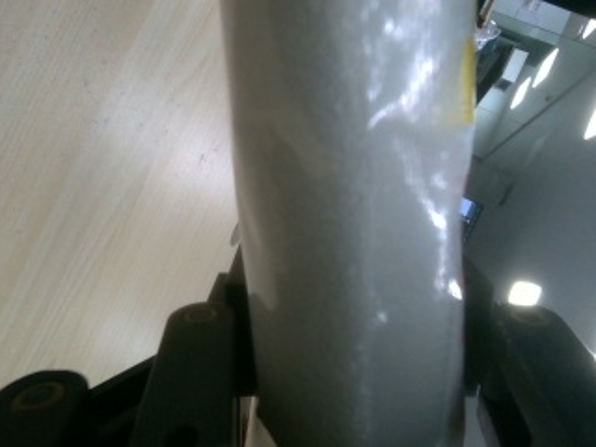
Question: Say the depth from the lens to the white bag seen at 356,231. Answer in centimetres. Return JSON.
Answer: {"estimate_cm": 6.0}

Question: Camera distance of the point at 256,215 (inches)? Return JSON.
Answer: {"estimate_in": 2.6}

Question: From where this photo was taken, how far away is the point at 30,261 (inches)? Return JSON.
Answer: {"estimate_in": 8.5}

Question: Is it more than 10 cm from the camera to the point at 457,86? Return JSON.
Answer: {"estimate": false}

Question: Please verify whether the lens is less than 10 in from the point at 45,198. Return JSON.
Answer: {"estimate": true}

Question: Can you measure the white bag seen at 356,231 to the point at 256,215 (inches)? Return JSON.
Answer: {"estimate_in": 0.6}

